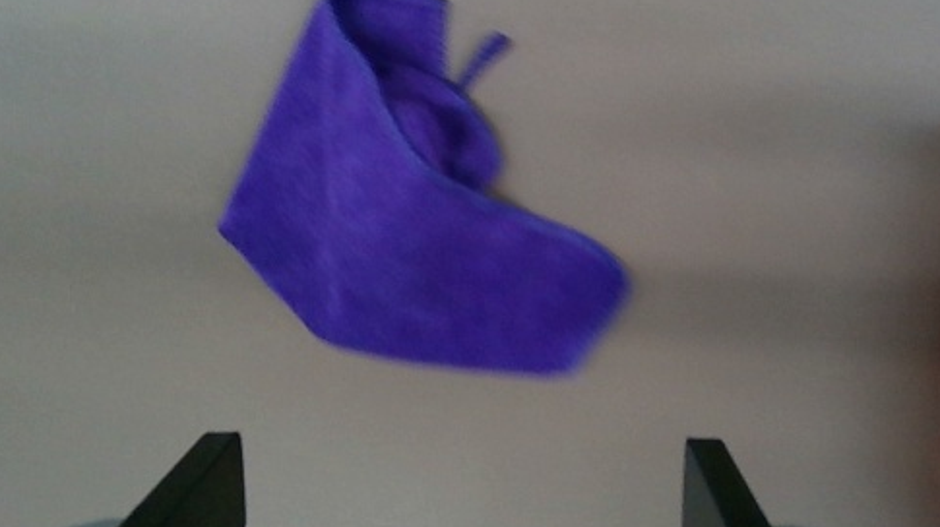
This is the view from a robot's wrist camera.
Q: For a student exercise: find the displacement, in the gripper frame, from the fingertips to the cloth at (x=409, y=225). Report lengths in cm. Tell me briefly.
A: Should be 3.4 centimeters left, 2.3 centimeters up and 15.4 centimeters forward.
